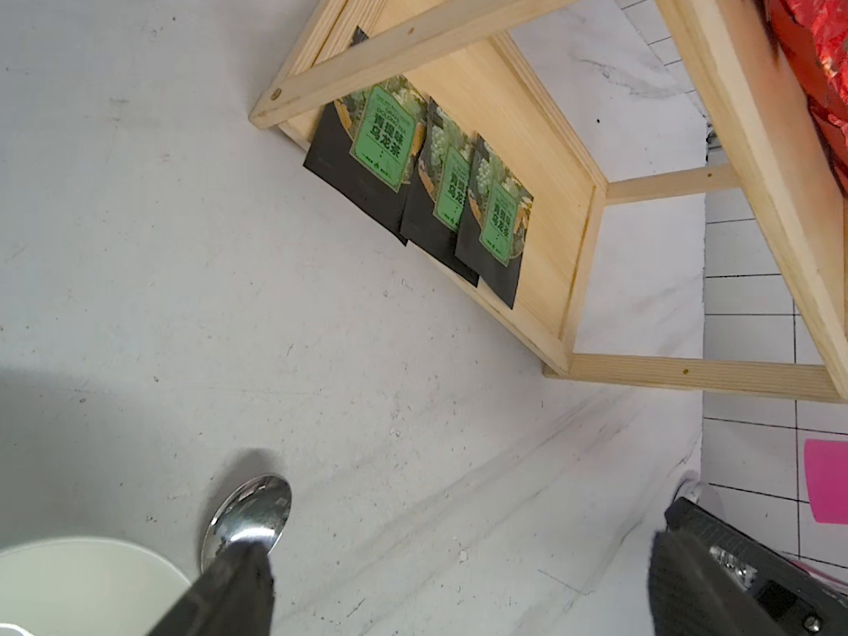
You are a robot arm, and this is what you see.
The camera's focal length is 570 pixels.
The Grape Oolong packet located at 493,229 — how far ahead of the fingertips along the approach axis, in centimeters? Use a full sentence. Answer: Ignoring sideways offset, the Grape Oolong packet located at 493,229 is ahead of the fingertips along the gripper's axis by 29.7 cm.
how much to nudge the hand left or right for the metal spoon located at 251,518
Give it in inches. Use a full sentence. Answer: To line the gripper up with the metal spoon located at 251,518, it needs to move 3.3 in left.
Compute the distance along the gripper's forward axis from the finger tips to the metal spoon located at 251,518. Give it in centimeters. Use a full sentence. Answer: Along the gripper's pointing direction, the metal spoon located at 251,518 lies ahead of the fingertips by 10.5 cm.
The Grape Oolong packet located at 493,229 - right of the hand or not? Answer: yes
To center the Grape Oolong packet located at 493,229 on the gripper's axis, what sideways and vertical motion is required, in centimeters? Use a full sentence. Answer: To center the Grape Oolong packet located at 493,229 on the tool axis, the gripper moves 3.4 cm right and 8.8 cm down.
